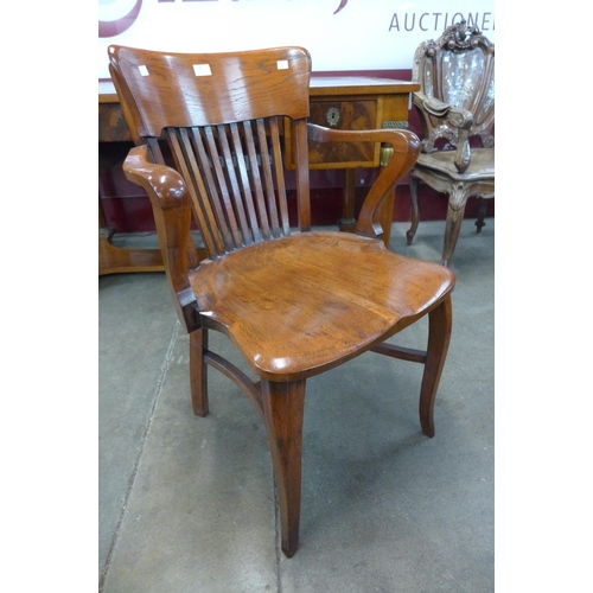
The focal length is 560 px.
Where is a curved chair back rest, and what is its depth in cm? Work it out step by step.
Pixel: (223, 133)
Edge pixels: (164, 52), (301, 228)
Size in the image = sqrt((301 - 164)**2 + (228 - 52)**2) = 223 px
True size ~ 55.6 cm
Distance = focal length * true size / size in the image = 560 * 55.6 / 223 = 139.6 cm
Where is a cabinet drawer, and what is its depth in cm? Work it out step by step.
Pixel: (342, 121)
Edge pixels: (291, 167), (380, 109)
Size in the image = sqrt((380 - 291)**2 + (167 - 109)**2) = 106 px
True size ~ 35.7 cm
Distance = focal length * true size / size in the image = 560 * 35.7 / 106 = 188.6 cm
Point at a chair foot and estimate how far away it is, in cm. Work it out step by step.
Pixel: (285, 451)
Edge pixels: (282, 384), (292, 555)
Size in the image = sqrt((292 - 282)**2 + (555 - 384)**2) = 171 px
True size ~ 32.6 cm
Distance = focal length * true size / size in the image = 560 * 32.6 / 171 = 106.8 cm
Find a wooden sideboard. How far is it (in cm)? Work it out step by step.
Pixel: (324, 112)
Edge pixels: (99, 211), (409, 107)
Size in the image = sqrt((409 - 99)**2 + (211 - 107)**2) = 327 px
True size ~ 109.6 cm
Distance = focal length * true size / size in the image = 560 * 109.6 / 327 = 187.7 cm
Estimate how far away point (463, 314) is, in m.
2.027
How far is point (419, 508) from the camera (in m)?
1.315
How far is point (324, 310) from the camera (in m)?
1.132
